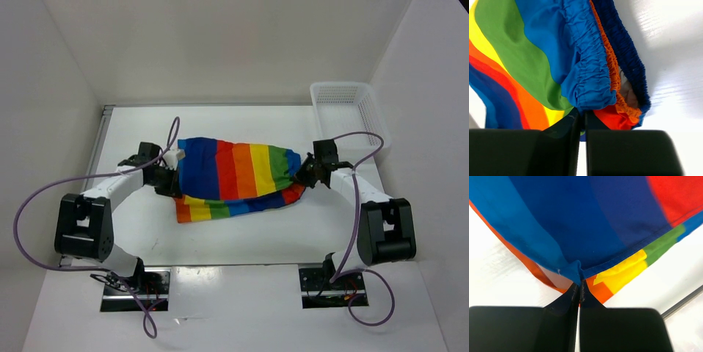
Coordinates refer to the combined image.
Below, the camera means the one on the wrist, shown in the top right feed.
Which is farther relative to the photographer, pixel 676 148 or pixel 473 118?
pixel 473 118

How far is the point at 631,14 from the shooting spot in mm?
146

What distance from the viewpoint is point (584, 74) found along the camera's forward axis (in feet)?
0.401

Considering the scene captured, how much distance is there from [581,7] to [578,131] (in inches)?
3.95

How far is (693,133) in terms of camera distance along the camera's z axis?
167 millimetres

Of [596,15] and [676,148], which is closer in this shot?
[596,15]

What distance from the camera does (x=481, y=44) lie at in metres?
0.177

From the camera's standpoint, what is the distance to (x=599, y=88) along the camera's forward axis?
0.117 m

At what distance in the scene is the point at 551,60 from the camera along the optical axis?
138mm

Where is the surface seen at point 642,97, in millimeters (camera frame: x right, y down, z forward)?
(61, 12, 163)

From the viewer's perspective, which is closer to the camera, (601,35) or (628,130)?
(628,130)

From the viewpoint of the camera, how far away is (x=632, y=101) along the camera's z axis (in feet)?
0.556

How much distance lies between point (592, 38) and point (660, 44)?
0.073 m

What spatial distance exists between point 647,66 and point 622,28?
0.051m

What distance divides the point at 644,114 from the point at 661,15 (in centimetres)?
10.3

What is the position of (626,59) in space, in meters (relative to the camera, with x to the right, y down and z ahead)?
(0.040, -0.030, 0.155)

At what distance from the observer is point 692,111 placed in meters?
0.157
